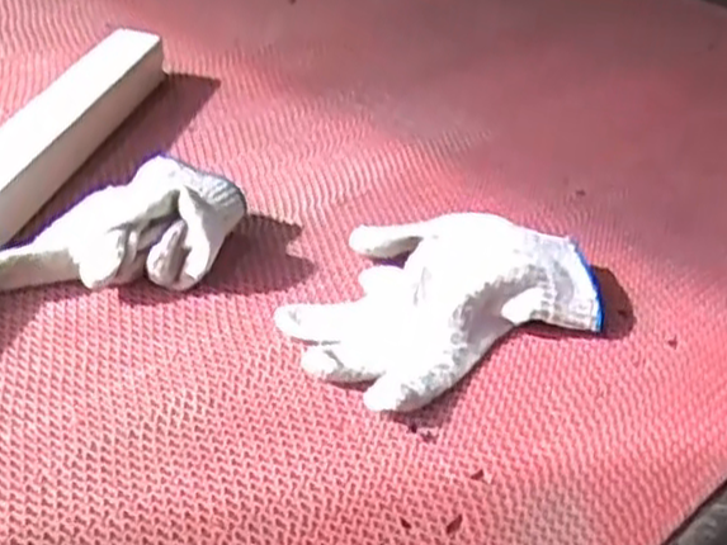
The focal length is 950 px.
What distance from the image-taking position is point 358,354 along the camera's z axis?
47.3 centimetres

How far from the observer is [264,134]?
0.659 meters

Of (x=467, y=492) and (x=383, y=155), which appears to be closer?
(x=467, y=492)

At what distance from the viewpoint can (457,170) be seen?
63.9cm

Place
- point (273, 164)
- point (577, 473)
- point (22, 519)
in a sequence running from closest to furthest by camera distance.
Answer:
point (22, 519) → point (577, 473) → point (273, 164)

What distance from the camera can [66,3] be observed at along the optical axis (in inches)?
31.80

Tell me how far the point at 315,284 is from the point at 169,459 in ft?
0.478

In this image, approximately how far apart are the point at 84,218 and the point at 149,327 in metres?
0.068

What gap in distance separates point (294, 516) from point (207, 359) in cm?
10.5

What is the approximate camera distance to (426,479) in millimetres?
430

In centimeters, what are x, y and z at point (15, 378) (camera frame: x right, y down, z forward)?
(-16.6, 5.0, 45.4)

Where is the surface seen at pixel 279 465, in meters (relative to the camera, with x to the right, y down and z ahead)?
(-0.038, 0.087, 0.427)

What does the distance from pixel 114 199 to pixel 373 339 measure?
0.160 meters

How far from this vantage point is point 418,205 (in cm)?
60.5

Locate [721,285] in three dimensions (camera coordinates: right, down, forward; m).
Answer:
(0.211, 0.008, 0.565)

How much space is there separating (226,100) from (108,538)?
0.379m

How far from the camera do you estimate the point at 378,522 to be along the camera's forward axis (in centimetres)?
40.7

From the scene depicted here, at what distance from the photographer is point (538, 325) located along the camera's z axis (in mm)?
508

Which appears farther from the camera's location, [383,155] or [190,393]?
[383,155]

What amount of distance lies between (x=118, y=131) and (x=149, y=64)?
5.5 centimetres

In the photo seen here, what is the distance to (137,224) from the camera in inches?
19.43

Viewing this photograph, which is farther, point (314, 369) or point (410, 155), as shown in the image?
point (410, 155)

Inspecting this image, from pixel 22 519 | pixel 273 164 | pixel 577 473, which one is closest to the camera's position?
pixel 22 519
